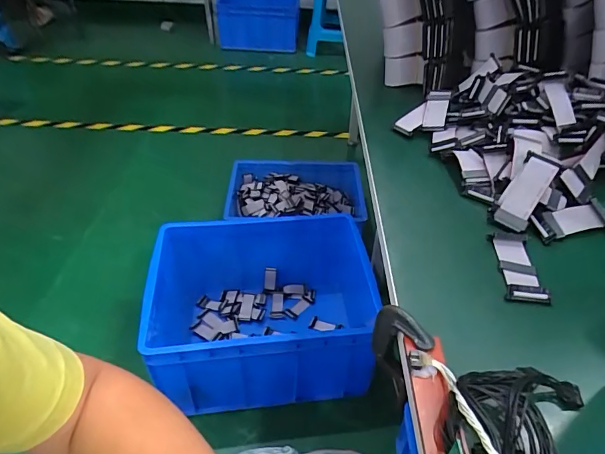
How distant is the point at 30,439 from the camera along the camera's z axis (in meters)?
0.324

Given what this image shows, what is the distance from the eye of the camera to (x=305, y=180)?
5.785ft

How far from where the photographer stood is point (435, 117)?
65.6 centimetres

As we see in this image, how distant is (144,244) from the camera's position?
71.03 inches

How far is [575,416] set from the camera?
1.123ft

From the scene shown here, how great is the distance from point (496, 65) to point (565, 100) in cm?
19.9

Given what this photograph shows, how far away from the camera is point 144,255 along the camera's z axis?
1.795 metres

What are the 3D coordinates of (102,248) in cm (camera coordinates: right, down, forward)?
(-86.5, 9.4, 191.7)

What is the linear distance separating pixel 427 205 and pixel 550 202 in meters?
0.146

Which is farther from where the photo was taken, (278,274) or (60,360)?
(278,274)

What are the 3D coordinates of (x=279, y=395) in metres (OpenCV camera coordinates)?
(-0.056, 0.427, 1.107)

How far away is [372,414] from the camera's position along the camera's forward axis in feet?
3.692

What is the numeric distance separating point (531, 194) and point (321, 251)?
34.81 inches

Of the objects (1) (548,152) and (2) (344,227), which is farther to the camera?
(2) (344,227)

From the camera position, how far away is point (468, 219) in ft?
1.736

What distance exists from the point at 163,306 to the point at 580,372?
114.9 cm

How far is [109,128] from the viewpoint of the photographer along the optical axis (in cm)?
242.0

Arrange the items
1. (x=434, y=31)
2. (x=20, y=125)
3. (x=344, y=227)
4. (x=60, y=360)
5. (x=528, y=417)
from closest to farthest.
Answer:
(x=528, y=417) → (x=60, y=360) → (x=434, y=31) → (x=344, y=227) → (x=20, y=125)

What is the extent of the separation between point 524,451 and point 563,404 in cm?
7.1

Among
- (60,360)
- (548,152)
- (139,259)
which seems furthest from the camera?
(139,259)

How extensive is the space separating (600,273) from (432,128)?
0.309 m

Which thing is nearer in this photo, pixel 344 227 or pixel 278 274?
pixel 344 227

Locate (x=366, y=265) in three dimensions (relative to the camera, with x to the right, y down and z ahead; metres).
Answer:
(0.191, 0.114, 1.295)
